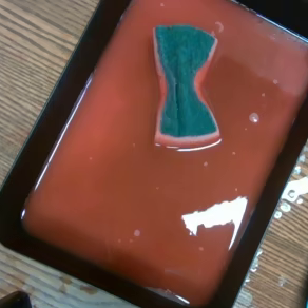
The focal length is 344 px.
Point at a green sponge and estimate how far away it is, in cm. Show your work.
Location: (182, 88)
Edge pixels: (186, 25), (187, 148)
Size in pixels = √((187 - 186)² + (148 - 25)²) = 123 px
Physical size ≈ 9.5 cm
Depth = focal length × physical size / size in pixels = 344 × 9.5 / 123 = 26.6 cm
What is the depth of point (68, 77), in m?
0.25
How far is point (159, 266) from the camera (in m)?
0.28
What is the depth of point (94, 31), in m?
0.26
